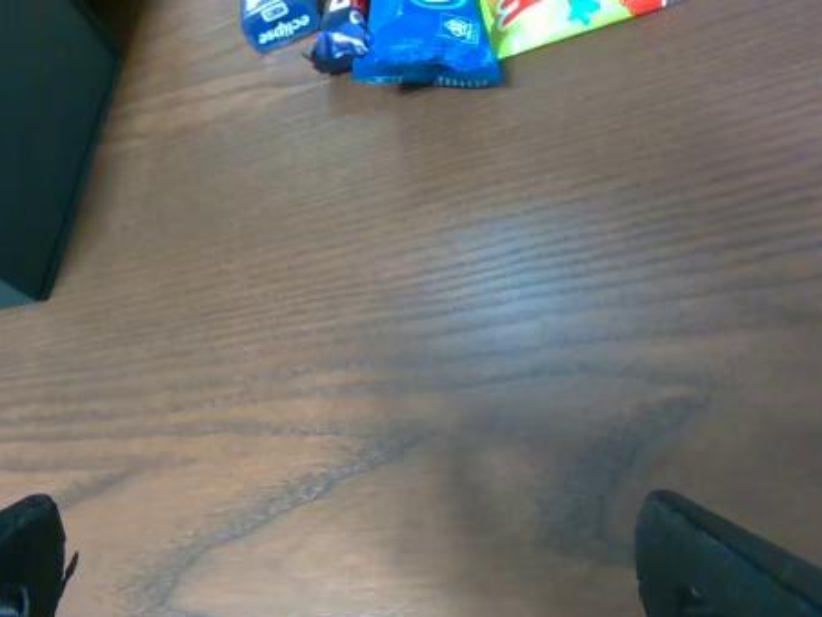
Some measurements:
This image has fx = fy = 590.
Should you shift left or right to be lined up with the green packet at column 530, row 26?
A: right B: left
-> A
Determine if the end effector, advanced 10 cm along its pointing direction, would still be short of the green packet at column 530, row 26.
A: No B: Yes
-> B
